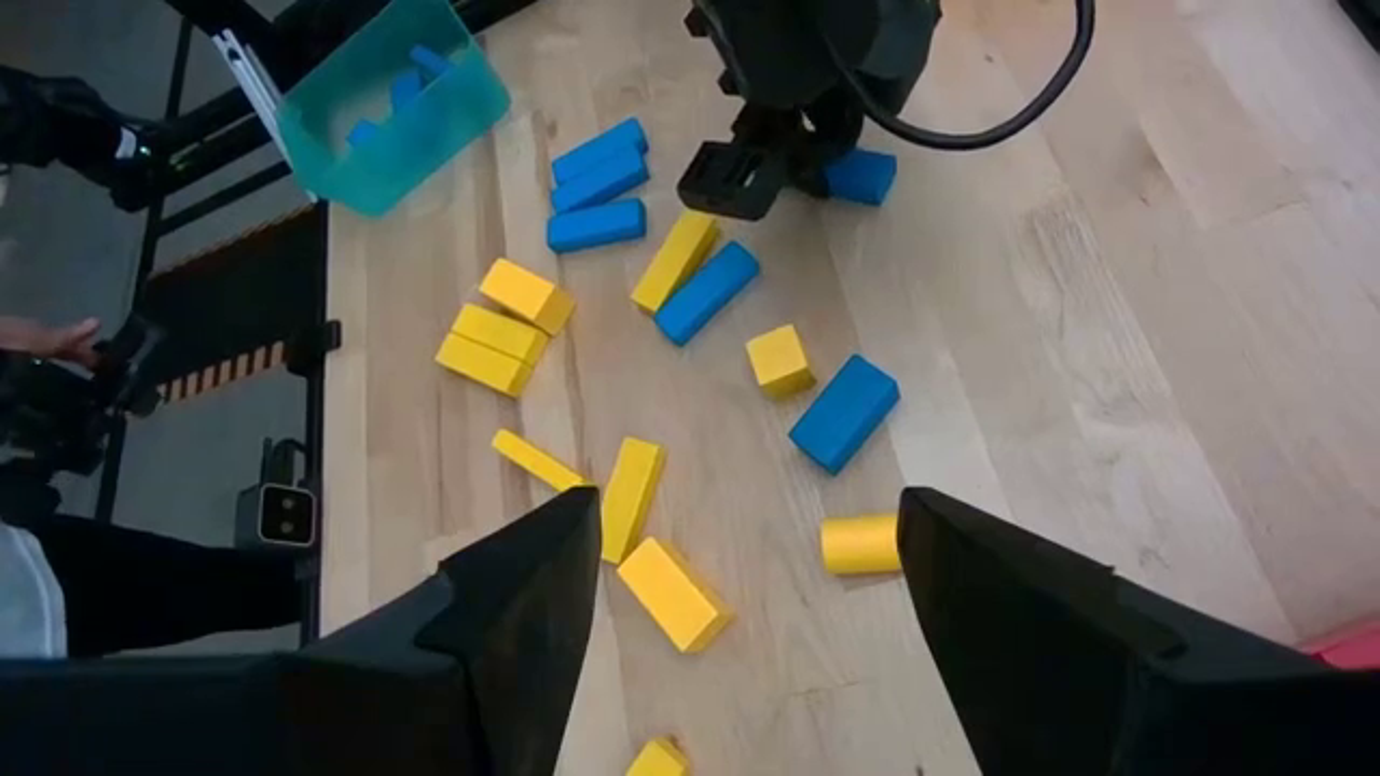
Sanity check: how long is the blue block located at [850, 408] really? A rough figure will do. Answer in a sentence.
The actual length of the blue block located at [850, 408] is close to 59 millimeters.

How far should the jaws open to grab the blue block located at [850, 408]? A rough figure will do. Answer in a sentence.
Measured across, the blue block located at [850, 408] comes to 35 millimeters.

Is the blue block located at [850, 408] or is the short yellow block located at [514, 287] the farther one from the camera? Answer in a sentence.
Between the blue block located at [850, 408] and the short yellow block located at [514, 287], the one lying at greater depth is the short yellow block.

